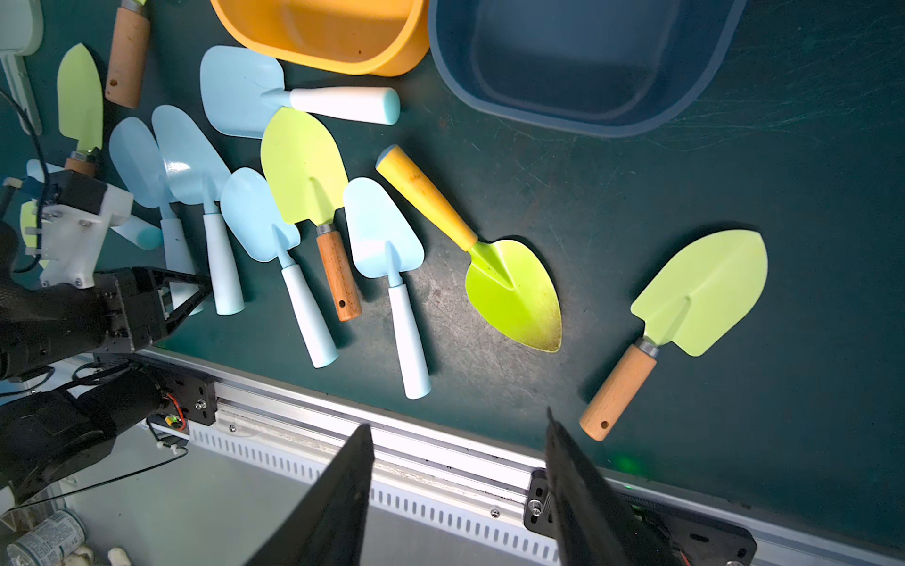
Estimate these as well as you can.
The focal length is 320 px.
**Question:** From the camera's view, to catch the blue shovel at pixel (265,234) before it topples sideways into the wooden handle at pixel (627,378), put the support on its right or left side?
**Answer:** right

**Question:** If the blue shovel at pixel (265,234) should be pushed away from the wooden handle, do the fingers go on its right or left side in the camera image?
**Answer:** right

**Question:** If horizontal pixel positions are counted from the image's left edge, is the lime-green shovel at pixel (705,289)'s value smaller or larger than the gripper's?
**Answer:** larger

